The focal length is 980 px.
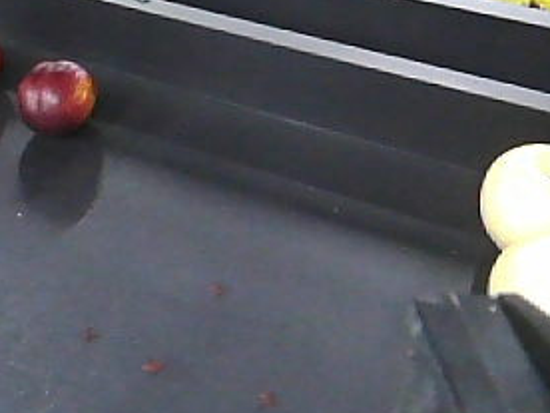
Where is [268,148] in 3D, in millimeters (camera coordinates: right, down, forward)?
(-6, -46, 794)

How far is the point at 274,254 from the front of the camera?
0.702 m

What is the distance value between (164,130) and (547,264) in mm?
332

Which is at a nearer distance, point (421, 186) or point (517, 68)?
point (421, 186)

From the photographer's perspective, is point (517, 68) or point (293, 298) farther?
point (517, 68)

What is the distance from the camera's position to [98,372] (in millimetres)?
612

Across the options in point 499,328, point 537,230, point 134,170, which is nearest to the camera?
point 499,328

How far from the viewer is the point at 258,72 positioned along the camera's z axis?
81.0cm

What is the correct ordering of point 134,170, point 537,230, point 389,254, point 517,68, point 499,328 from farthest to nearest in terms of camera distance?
point 517,68 → point 134,170 → point 389,254 → point 537,230 → point 499,328

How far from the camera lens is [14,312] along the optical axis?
2.110 feet

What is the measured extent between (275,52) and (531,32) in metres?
0.209

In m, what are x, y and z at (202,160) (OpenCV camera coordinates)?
(-0.058, -0.036, 0.779)

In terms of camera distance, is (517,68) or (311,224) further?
(517,68)

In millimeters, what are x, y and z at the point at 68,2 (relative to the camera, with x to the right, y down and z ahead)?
(-183, -180, 847)

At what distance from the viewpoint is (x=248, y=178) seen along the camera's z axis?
30.10 inches

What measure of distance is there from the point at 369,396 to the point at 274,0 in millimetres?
416

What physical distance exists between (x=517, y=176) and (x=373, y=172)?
0.426ft

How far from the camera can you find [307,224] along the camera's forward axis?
72.7 cm

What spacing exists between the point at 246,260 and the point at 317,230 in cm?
6.2

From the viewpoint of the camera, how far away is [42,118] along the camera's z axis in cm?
76.2

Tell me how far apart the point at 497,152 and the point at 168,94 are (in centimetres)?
27.6

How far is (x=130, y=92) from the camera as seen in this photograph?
845 millimetres

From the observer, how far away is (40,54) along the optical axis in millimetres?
880
